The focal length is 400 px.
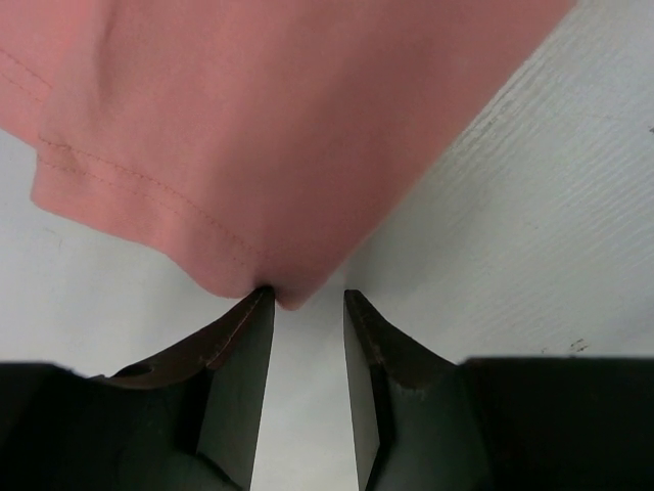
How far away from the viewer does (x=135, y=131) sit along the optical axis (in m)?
0.12

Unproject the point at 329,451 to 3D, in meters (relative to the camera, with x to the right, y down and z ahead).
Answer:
(0.004, 0.108, 0.215)

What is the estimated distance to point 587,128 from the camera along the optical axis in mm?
108

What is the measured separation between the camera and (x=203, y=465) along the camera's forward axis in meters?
0.07

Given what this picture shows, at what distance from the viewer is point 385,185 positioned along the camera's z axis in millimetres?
123

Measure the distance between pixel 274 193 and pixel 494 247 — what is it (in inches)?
2.94

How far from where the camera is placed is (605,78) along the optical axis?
0.10 meters

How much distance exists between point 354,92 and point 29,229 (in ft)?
0.44

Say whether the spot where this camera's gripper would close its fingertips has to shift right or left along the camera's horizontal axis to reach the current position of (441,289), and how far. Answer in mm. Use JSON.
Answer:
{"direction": "right", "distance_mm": 49}

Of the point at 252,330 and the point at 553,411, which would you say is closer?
the point at 553,411

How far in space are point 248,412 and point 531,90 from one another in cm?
11.5

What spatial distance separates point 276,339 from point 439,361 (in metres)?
0.10

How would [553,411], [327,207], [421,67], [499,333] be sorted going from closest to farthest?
[553,411] → [421,67] → [327,207] → [499,333]

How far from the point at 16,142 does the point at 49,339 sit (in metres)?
0.10

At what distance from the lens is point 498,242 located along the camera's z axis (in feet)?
0.43

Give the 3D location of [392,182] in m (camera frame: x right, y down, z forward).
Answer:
(0.021, -0.021, 0.122)

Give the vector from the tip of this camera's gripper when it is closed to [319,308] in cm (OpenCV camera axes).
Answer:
(0.4, 0.5, 0.7)

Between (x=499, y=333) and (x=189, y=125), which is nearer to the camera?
(x=189, y=125)

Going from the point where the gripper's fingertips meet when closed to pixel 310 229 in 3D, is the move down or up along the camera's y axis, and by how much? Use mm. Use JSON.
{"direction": "up", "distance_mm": 24}

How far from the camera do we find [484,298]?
0.14 meters

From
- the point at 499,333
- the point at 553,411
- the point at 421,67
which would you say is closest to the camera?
the point at 553,411

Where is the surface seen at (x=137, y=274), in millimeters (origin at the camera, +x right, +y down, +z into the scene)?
(-74, 9, 158)

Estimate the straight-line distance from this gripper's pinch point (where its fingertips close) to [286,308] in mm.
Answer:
12

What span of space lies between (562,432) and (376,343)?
0.06 meters

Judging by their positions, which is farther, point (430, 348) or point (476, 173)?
point (430, 348)

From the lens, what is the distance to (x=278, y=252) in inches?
5.52

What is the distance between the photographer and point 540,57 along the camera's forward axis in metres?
0.10
